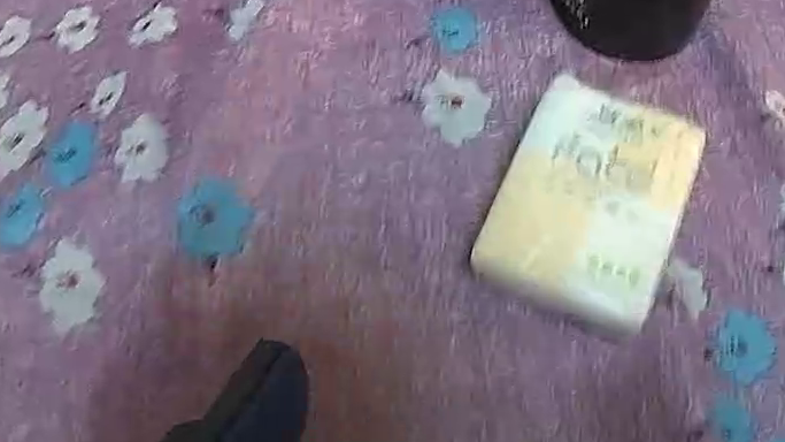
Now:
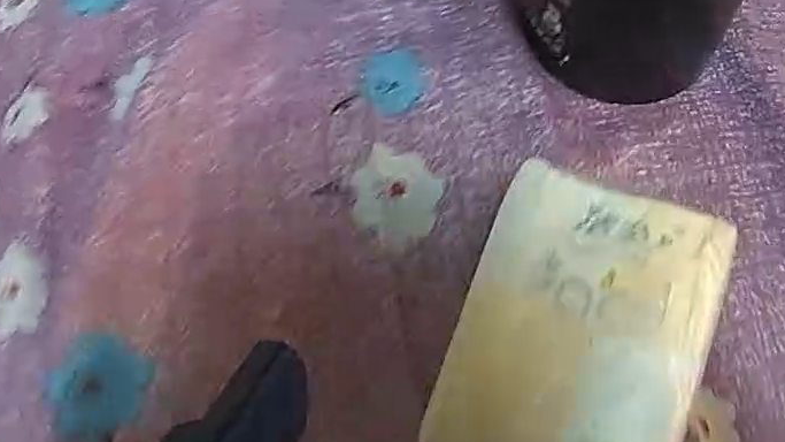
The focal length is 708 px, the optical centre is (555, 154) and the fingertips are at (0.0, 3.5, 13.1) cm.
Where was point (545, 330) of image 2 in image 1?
[567, 181]
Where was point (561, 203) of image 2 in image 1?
[581, 101]
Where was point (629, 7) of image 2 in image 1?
out of view
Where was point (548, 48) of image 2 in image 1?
[573, 15]
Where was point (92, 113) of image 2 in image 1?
[213, 30]
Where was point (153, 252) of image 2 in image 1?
[263, 129]
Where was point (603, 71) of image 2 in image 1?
[613, 32]
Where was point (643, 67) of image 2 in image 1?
[642, 31]
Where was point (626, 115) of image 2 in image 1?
[628, 67]
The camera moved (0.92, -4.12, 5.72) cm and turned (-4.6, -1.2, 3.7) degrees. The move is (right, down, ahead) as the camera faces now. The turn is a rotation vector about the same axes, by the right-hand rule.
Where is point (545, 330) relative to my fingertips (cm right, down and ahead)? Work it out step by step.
Same point in image 1: (567, 181)
Lens distortion: small
Without the rotation = (567, 181) rotated by (4.6, 1.2, -3.7) degrees = (582, 123)
Disparity in y = 123 - 330 = -207 px
Pixels from centre = 123 - 154 = -31 px
Depth = (focal length * move down - pixels from centre * move ahead) / disparity = (708 * (-4.12) - (-31) * 5.72) / (-207) = (-2916.96 - (-177.32)) / (-207) = -2739.64 / (-207) = 13.2 cm
Right of the camera = (x - centre x) * depth / focal length = (545 - 555) * 13.2 / 708 = -0.2 cm
Down from the camera = (y - centre y) * depth / focal length = (330 - 154) * 13.2 / 708 = 3.3 cm
Offset = (right, down, depth) - fingertips = (-0.2, 3.3, 13.2) - (0.0, 3.5, 13.1) = (-0.2, -0.2, 0.1) cm
Would closing now pinch that exact spot? yes
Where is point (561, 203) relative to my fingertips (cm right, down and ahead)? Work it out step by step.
Same point in image 1: (581, 101)
Lens distortion: small
Without the rotation = (581, 101) rotated by (4.6, 1.2, -3.7) degrees = (591, 41)
Disparity in y = 41 - 203 = -162 px
Pixels from centre = 41 - 154 = -113 px
Depth = (focal length * move down - pixels from centre * move ahead) / disparity = (708 * (-4.12) - (-113) * 5.72) / (-162) = (-2916.96 - (-646.36)) / (-162) = -2270.6 / (-162) = 14.0 cm
Right of the camera = (x - centre x) * depth / focal length = (561 - 555) * 14.0 / 708 = 0.1 cm
Down from the camera = (y - centre y) * depth / focal length = (203 - 154) * 14.0 / 708 = 1.0 cm
Offset = (right, down, depth) - fingertips = (0.1, 1.0, 14.0) - (0.0, 3.5, 13.1) = (0.1, -2.5, 0.9) cm
Would closing now pinch that exact spot? no
